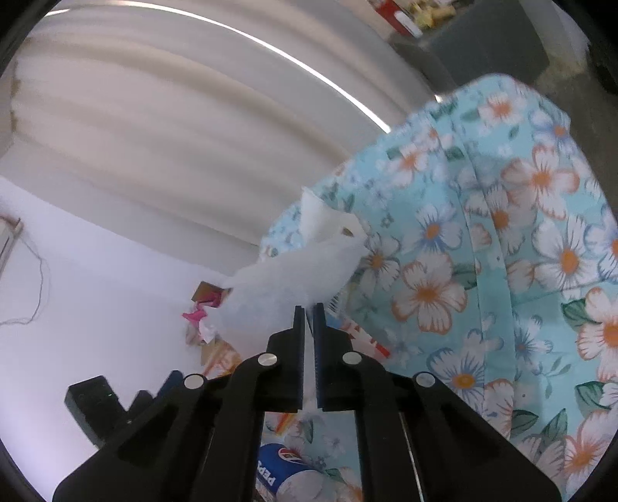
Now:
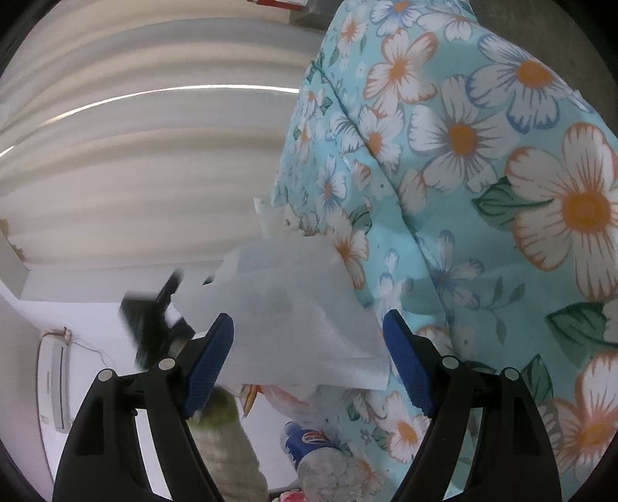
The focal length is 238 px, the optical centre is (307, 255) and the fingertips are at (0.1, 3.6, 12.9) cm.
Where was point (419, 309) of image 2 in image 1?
[498, 365]
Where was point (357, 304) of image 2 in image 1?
[425, 345]
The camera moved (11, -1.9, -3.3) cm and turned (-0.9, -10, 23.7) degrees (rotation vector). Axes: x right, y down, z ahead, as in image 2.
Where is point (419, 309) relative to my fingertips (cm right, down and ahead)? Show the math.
Same point in image 1: (498, 365)
Lens distortion: too large to triangulate
Estimated depth ≈ 12.0 cm
Right of the camera ≈ 6.3 cm
Down from the camera ≈ 3.0 cm
From the fingertips = (right, down, depth) - fingertips = (6.3, 3.0, 12.0) - (0.1, 3.6, 12.9) = (6.2, -0.6, -0.9) cm
Is that point where the fingertips would close? no
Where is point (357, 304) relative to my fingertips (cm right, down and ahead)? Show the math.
Same point in image 1: (425, 345)
Lens distortion: too large to triangulate
Estimated depth ≈ 17.0 cm
Right of the camera ≈ 3.7 cm
Down from the camera ≈ 3.7 cm
From the fingertips = (right, down, depth) - fingertips = (3.7, 3.7, 17.0) - (0.1, 3.6, 12.9) = (3.6, 0.1, 4.1) cm
Is that point where the fingertips would close? no
